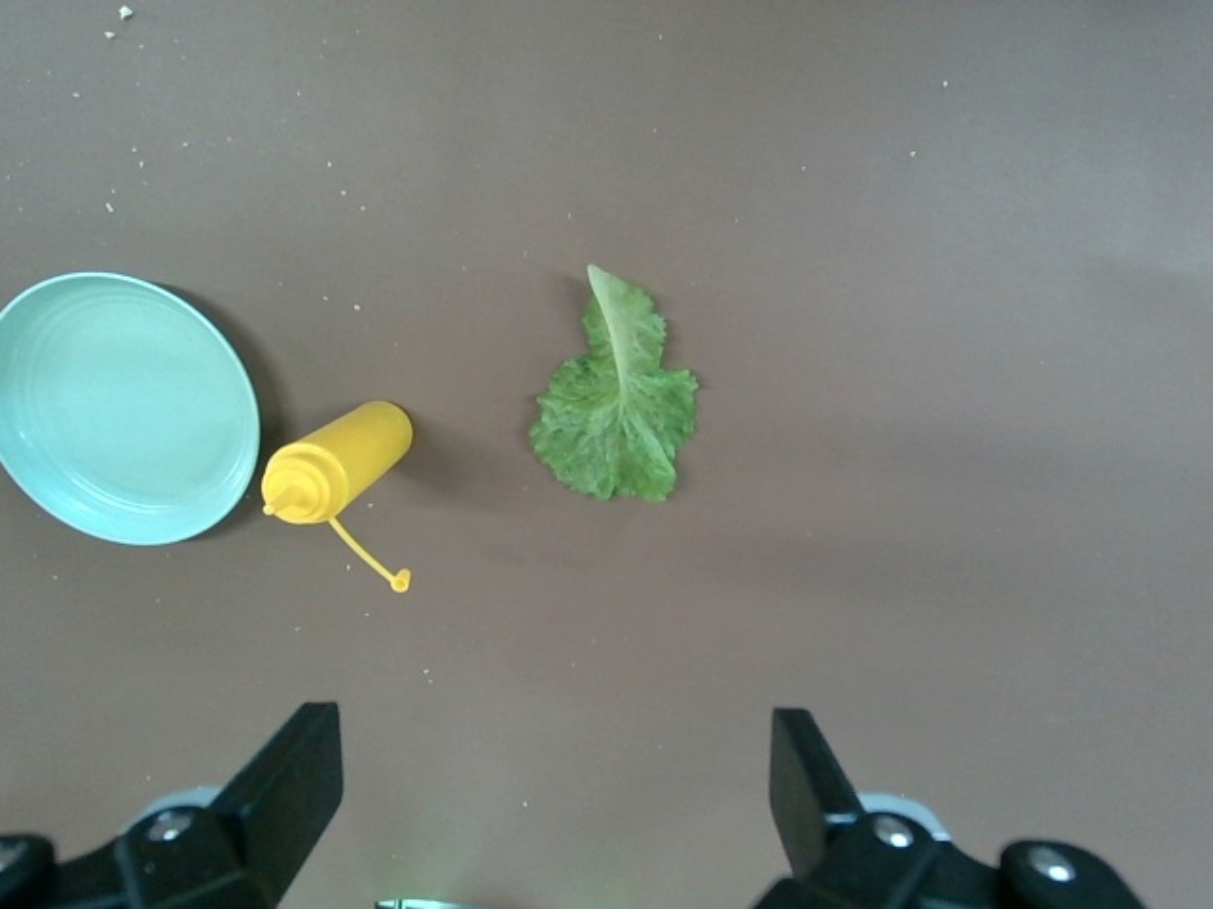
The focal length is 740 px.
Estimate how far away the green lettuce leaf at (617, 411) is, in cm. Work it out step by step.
Real size ≈ 14.0 cm
Opposite edges: (585, 492), (657, 312)
Apparent size = √((657 − 585)² + (492 − 312)²) = 194 px
Depth = focal length × real size ÷ apparent size = 740 × 14.0 ÷ 194 = 53.4 cm
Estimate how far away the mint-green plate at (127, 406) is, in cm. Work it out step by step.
Real size ≈ 19.8 cm
Opposite edges: (129, 277), (129, 542)
Apparent size = 542 − 277 = 265 px
Depth = focal length × real size ÷ apparent size = 740 × 19.8 ÷ 265 = 55.3 cm
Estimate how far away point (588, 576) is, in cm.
57.4
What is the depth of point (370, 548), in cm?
57.1
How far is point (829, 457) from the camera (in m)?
0.544
